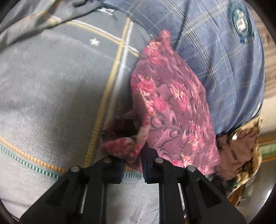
deeper object, the spot at pixel <145, 100> vs the small pink floral garment at pixel <172, 107>	the small pink floral garment at pixel <172, 107>
nearer to lens (the spot at pixel <132, 127> / the spot at pixel <176, 171>)	the spot at pixel <176, 171>
camera proximity the spot at pixel <178, 80> vs the spot at pixel <71, 134>	the spot at pixel <71, 134>
depth at the spot at pixel <89, 141>	94 millimetres
